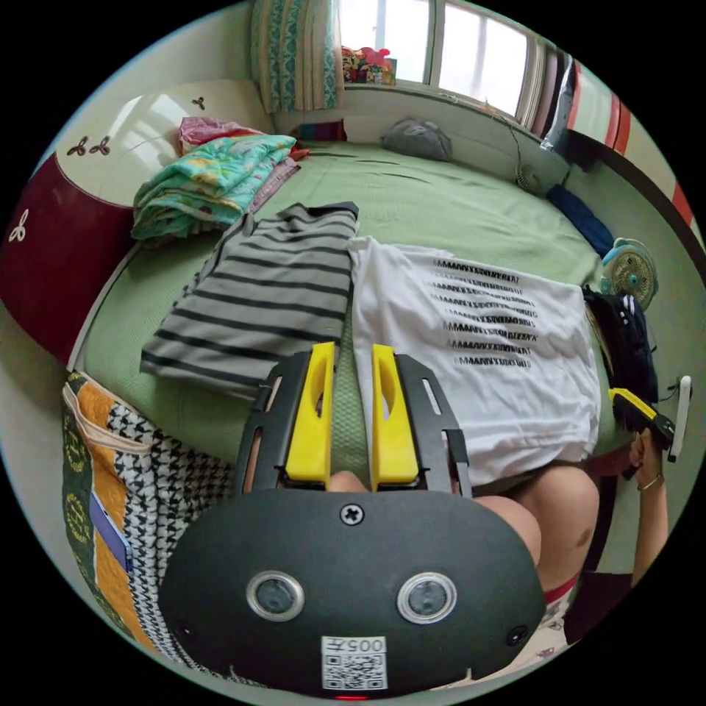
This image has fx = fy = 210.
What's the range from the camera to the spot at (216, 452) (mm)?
279 millimetres
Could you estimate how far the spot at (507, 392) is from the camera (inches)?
12 inches
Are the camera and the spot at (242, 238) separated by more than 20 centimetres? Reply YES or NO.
YES
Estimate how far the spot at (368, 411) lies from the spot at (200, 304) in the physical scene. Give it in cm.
31 centimetres
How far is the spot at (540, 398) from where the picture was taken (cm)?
29 centimetres
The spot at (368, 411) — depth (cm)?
29 centimetres
